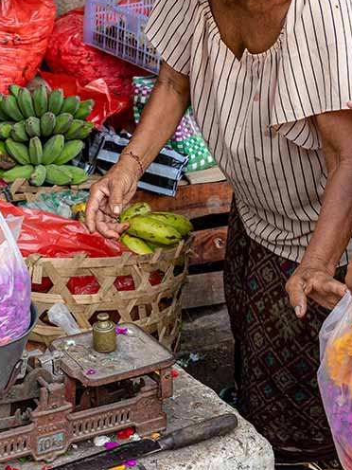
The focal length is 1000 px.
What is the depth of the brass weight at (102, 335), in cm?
247.1
